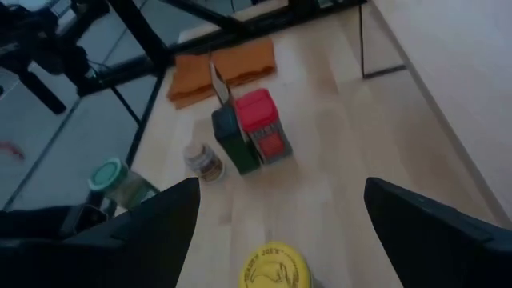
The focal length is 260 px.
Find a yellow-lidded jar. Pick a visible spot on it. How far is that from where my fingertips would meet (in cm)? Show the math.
Where the fingertips would meet: at (283, 189), depth ≈ 10.9 cm
Yellow-lidded jar: at (276, 264), depth ≈ 17.5 cm
Ahead = object depth - fingertip depth = 17.5 - 10.9 = 6.6 cm
Right of the fingertips ≈ 0.2 cm
Down from the fingertips ≈ 6.2 cm
Total distance = √(ahead² + right² + down²) = √(6.6² + 0.2² + 6.2²) = 9.1 cm
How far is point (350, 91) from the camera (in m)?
0.403
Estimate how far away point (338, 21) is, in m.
0.536
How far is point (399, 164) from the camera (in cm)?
30.4
